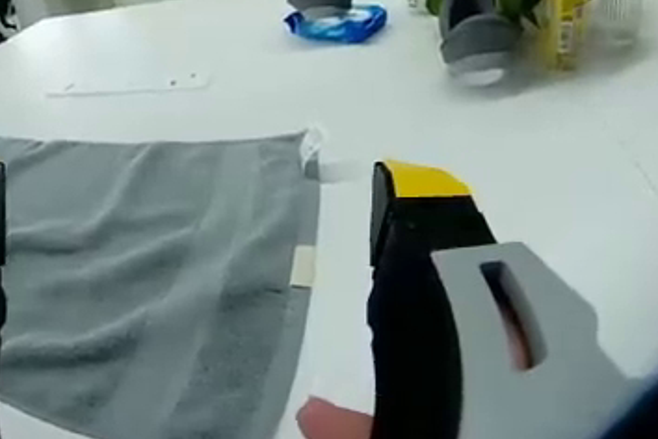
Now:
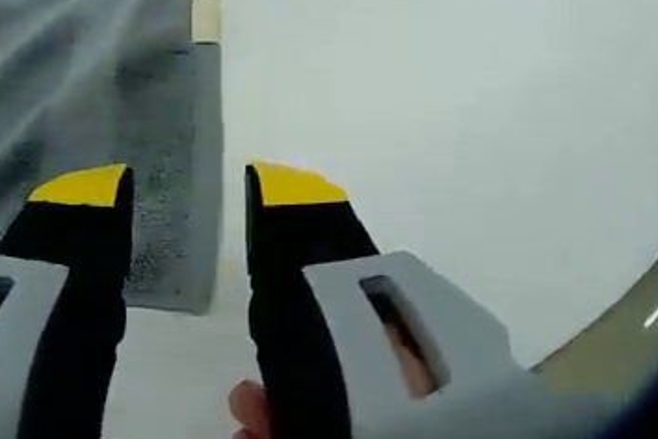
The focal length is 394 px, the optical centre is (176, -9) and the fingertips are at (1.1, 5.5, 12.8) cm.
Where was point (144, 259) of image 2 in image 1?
[206, 434]
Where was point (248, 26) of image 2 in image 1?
[339, 273]
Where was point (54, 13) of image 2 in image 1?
[166, 238]
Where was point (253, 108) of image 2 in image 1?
[329, 338]
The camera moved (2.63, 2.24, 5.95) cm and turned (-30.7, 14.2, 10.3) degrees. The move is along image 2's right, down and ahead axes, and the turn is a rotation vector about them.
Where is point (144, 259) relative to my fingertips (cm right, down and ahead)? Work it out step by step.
In image 1: (206, 434)
Lens distortion: too large to triangulate
Estimated depth ≈ 15.0 cm
Right of the camera ≈ -1.5 cm
Down from the camera ≈ 12.4 cm
Offset = (right, down, depth) - fingertips = (-1.5, 12.4, 15.0) - (1.1, 5.5, 12.8) = (-2.6, 6.9, 2.2) cm
Between the fingers? no
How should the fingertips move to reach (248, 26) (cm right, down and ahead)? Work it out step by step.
In image 1: (339, 273)
Lens distortion: too large to triangulate
Estimated depth ≈ 22.7 cm
Right of the camera = (x - centre x) · depth / focal length = (248 - 176) · 22.7 / 394 = 4.1 cm
Down from the camera = (y - centre y) · depth / focal length = (26 - (-9)) · 22.7 / 394 = 2.0 cm
Offset = (right, down, depth) - fingertips = (4.1, 2.0, 22.7) - (1.1, 5.5, 12.8) = (3.0, -3.5, 9.9) cm
Between the fingers? no
